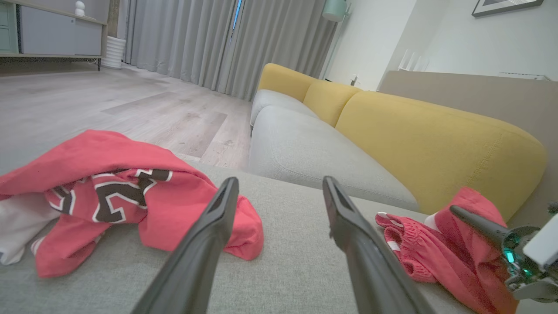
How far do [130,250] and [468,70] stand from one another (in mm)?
1912

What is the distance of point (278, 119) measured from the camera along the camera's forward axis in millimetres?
1118

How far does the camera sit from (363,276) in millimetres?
64

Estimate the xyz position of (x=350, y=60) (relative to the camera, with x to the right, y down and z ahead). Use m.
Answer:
(0.821, -1.233, 2.452)

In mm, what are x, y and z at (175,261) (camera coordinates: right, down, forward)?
(-32, 29, 65)

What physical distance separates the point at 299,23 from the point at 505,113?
3053mm

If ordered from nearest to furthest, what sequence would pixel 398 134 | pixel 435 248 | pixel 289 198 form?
pixel 435 248 → pixel 289 198 → pixel 398 134

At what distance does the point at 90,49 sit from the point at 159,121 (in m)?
1.357

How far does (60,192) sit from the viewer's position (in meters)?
0.170

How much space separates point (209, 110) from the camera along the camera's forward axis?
7.054ft

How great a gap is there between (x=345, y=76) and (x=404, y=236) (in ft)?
8.301

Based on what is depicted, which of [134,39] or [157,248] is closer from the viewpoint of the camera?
[157,248]

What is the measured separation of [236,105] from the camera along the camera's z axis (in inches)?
112.15

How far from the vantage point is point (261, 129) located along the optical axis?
1052 mm

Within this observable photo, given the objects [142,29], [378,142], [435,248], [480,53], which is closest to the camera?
[435,248]

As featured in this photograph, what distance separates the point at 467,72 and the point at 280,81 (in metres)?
1.841

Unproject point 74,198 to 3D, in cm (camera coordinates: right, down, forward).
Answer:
(-16.7, 2.5, 16.7)

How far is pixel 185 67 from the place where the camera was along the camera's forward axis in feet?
10.530

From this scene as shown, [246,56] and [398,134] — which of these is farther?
[246,56]

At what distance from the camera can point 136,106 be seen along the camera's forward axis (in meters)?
1.608

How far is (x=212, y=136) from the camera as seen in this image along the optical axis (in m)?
1.562

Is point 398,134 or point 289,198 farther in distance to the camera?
point 398,134

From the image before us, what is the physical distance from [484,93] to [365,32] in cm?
170.5
